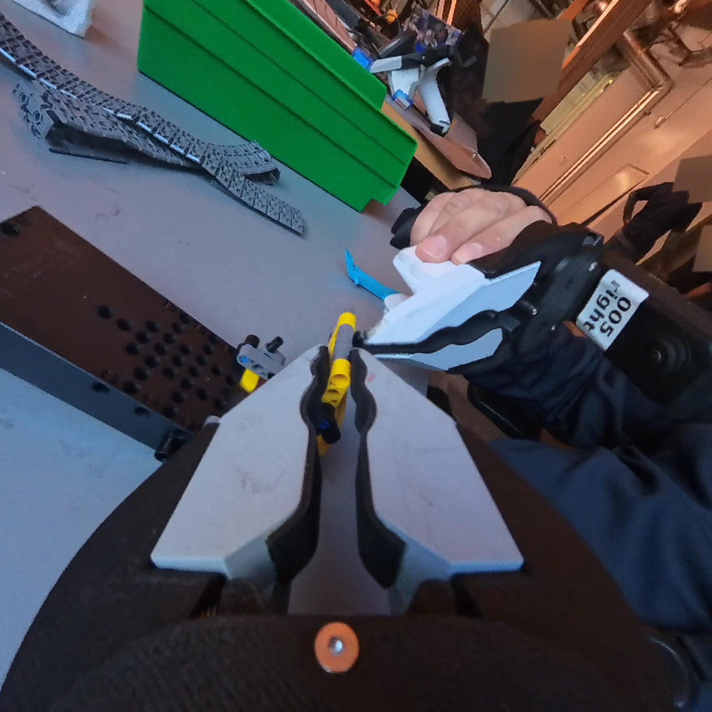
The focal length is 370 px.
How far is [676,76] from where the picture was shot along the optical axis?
5248 millimetres

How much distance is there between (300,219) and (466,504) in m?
0.34

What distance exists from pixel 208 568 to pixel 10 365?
0.387 ft

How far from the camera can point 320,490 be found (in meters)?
0.19

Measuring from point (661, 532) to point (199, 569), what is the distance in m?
0.27

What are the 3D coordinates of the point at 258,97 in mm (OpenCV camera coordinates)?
(-99, -255, 393)

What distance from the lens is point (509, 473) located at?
0.08 metres

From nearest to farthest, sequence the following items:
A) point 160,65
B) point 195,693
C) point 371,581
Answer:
1. point 195,693
2. point 371,581
3. point 160,65

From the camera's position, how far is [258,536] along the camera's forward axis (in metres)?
0.06

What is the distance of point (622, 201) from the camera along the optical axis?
521.4 centimetres

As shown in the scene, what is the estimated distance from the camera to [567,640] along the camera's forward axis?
0.05 meters

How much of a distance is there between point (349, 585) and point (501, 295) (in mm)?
163

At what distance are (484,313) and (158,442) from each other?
0.18 m

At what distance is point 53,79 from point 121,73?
0.338 feet

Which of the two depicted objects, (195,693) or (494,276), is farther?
(494,276)

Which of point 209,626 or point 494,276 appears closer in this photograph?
point 209,626

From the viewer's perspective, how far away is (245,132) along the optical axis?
418 mm

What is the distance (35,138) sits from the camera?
0.762 feet

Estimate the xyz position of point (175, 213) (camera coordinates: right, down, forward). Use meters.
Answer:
(-0.129, -0.100, 0.271)

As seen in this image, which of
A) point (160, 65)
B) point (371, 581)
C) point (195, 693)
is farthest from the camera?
point (160, 65)

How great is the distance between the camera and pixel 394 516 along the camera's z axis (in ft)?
0.23

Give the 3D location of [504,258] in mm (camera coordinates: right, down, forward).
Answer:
(69, -44, 184)
